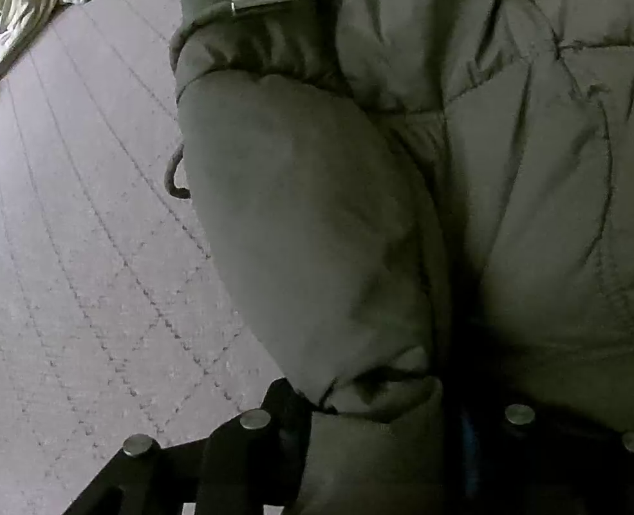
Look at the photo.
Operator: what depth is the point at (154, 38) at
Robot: 9.7 inches
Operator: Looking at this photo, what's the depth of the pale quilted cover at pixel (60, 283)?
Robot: 7.1 inches
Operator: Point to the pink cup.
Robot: no pink cup in view
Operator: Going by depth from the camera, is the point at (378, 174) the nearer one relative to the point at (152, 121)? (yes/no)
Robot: yes
